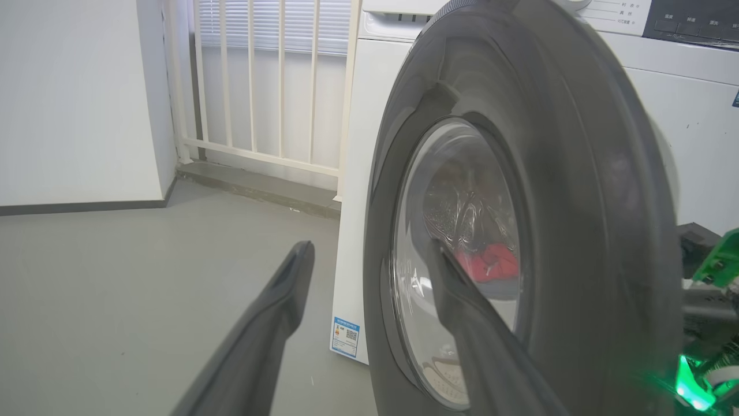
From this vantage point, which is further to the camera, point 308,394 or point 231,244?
point 231,244

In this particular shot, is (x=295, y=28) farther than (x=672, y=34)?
Yes

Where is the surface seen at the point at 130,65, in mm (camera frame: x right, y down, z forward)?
(-1074, -708, 1190)

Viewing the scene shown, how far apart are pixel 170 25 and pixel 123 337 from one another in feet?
5.07

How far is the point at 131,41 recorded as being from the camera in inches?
45.48

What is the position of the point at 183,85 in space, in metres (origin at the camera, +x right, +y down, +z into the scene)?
(-1.056, -0.777, 1.532)

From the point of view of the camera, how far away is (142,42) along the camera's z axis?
3.914ft

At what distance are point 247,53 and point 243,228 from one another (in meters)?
0.86

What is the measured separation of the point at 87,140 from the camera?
4.076 ft

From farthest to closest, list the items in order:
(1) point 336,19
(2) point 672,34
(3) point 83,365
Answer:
(1) point 336,19
(3) point 83,365
(2) point 672,34

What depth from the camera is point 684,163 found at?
0.36m

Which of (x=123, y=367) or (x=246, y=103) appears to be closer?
(x=123, y=367)

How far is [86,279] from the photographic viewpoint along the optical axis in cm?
88.8

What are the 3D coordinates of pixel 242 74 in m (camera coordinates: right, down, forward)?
(-0.654, -0.763, 1.403)

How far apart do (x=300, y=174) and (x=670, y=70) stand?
1.52m

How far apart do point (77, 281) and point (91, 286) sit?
2.64 inches

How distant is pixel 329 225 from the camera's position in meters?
1.46

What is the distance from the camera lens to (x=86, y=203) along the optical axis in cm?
133.5

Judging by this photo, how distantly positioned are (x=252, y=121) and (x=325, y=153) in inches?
17.28

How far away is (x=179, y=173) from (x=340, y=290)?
5.525 feet

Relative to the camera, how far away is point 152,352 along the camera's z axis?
67.7 cm

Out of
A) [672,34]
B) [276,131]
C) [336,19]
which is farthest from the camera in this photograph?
[276,131]

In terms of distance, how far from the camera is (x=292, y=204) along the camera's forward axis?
1557 mm
